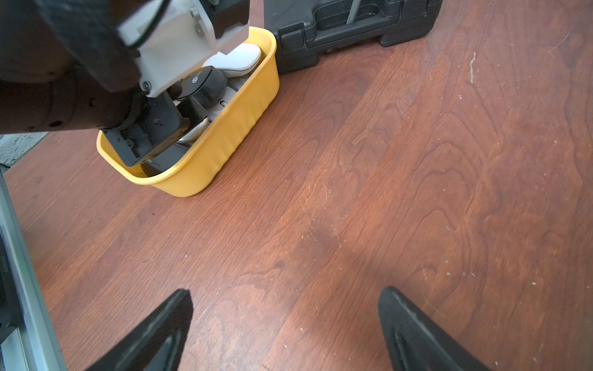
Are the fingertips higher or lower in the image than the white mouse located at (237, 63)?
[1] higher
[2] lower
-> 2
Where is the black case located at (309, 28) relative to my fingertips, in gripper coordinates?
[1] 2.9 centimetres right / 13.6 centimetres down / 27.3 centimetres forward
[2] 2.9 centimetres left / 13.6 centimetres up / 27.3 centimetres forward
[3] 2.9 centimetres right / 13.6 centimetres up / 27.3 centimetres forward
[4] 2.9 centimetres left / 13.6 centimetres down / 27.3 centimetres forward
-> 3
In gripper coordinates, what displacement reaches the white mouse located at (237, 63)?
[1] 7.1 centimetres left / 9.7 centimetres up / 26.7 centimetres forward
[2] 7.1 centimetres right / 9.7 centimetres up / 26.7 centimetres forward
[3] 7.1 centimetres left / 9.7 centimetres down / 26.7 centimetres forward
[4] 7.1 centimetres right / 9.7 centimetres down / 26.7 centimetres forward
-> 1
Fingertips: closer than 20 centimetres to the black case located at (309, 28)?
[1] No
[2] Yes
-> 1
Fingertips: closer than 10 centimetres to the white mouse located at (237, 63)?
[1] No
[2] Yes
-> 1
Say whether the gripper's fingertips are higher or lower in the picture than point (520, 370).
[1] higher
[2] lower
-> 1
